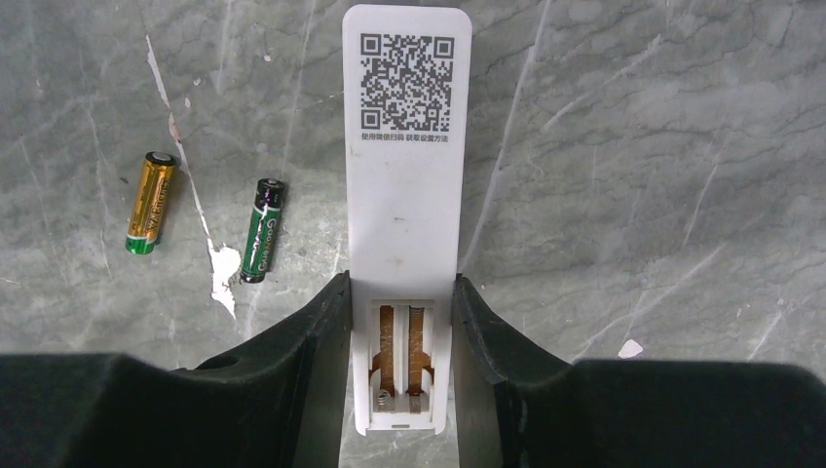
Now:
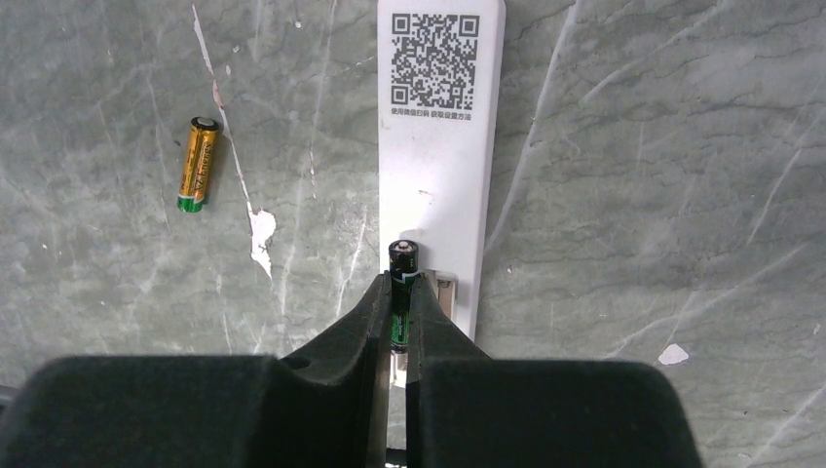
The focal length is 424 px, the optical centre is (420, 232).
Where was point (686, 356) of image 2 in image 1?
[640, 349]
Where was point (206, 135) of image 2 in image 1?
[163, 170]
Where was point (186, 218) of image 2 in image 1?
[132, 261]
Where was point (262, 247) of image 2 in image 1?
[225, 285]
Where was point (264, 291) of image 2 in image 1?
[226, 332]
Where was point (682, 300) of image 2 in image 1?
[635, 300]
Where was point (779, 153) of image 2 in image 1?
[702, 169]
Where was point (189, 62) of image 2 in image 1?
[141, 95]
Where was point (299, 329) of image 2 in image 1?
hidden
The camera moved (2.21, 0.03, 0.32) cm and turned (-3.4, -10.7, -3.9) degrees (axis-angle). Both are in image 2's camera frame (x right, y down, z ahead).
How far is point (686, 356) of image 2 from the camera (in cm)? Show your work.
In image 1: (640, 349)
Lens distortion: small
Corrected for the turn = (640, 349) rotated by (3.4, 10.7, 3.9) degrees = (739, 354)
Shift in x = 739 - 686 = 53 px
Pixels from centre = 739 - 420 = 319 px
Depth = (focal length * move right - pixels from centre * move ahead) / shift = (424 * 2.21 - 319 * 0.32) / 53 = (937.04 - 102.08) / 53 = 834.96 / 53 = 15.8 cm
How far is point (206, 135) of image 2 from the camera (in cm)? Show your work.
In image 1: (163, 170)
Lens distortion: small
Corrected for the turn = (163, 170) rotated by (3.4, 10.7, 3.9) degrees = (264, 137)
Shift in x = 264 - 206 = 58 px
Pixels from centre = 264 - 420 = -156 px
Depth = (focal length * move right - pixels from centre * move ahead) / shift = (424 * 2.21 - (-156) * 0.32) / 58 = (937.04 - (-49.92)) / 58 = 986.96 / 58 = 17.0 cm
